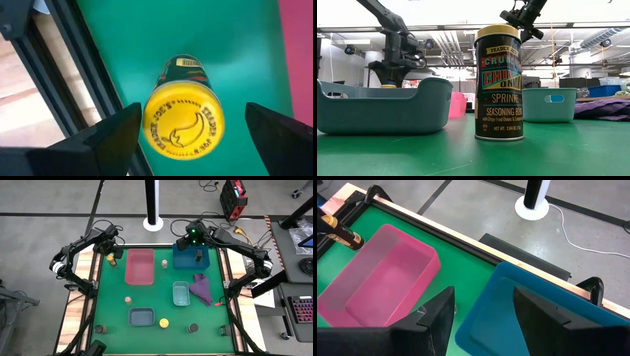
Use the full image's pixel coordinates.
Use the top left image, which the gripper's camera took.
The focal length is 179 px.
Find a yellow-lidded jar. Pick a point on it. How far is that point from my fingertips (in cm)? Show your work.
Where the fingertips would meet: at (194, 109), depth ≈ 11.0 cm
Yellow-lidded jar: at (183, 122), depth ≈ 10.2 cm
Ahead = object depth − fingertip depth = 10.2 − 11.0 = -0.8 cm
Right of the fingertips ≈ -0.7 cm
Down from the fingertips ≈ 0.6 cm
Distance = √(ahead² + right² + down²) = √((-0.8)² + (-0.7)² + 0.6²) = 1.2 cm
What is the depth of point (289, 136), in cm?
6.9
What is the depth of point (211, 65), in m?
0.206
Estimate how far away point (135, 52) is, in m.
0.205
